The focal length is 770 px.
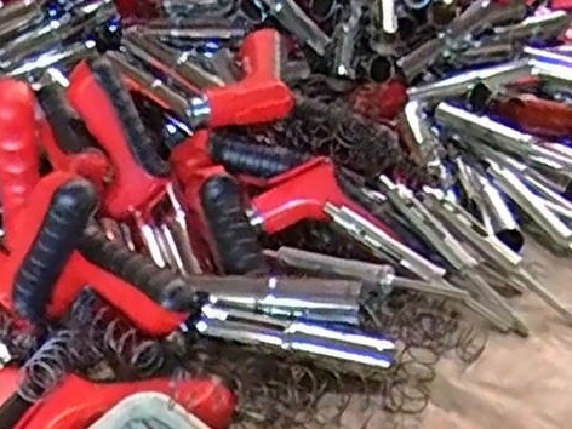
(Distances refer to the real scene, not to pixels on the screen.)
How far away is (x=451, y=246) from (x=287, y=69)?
0.263 meters

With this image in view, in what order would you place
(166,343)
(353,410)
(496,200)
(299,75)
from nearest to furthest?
1. (353,410)
2. (166,343)
3. (496,200)
4. (299,75)

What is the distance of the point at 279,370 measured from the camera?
499mm

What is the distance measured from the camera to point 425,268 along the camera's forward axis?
56.1 cm

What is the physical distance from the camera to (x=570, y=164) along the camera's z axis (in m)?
0.691

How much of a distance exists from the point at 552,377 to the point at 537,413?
0.035 metres

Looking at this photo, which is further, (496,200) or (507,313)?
(496,200)

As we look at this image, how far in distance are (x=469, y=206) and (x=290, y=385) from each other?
253 mm

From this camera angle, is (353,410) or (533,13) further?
(533,13)

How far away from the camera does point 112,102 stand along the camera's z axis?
574 millimetres

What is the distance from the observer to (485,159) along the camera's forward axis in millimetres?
706

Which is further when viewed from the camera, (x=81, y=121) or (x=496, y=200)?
(x=496, y=200)

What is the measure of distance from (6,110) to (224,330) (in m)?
0.238

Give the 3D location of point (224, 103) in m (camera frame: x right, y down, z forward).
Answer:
(-0.051, -0.092, 0.639)

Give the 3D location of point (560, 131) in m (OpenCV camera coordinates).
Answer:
(0.257, -0.078, 0.731)

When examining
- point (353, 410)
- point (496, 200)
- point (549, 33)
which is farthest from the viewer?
point (549, 33)

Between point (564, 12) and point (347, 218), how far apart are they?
52.0 cm

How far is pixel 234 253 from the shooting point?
0.570 meters

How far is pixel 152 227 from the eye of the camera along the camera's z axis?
0.603 m

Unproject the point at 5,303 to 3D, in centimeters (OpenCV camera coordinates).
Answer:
(-19.3, 6.1, 52.9)

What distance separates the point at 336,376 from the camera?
49.9cm

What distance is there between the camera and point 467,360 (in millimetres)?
523

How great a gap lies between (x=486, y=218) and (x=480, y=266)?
6.3cm
